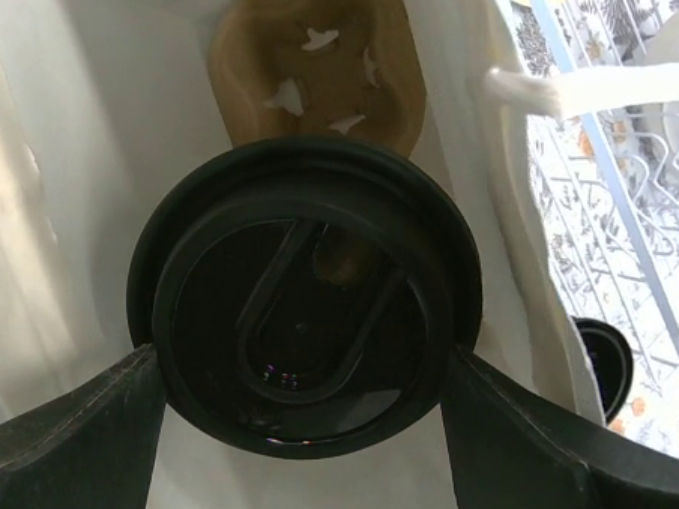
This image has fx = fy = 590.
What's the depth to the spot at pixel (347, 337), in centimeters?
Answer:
14.0cm
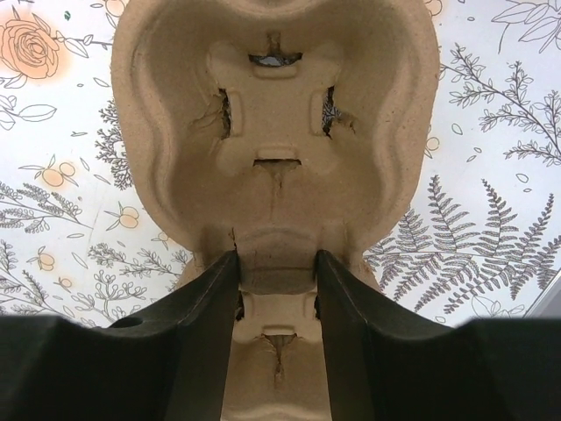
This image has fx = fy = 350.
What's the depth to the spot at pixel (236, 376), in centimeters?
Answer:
16.5cm
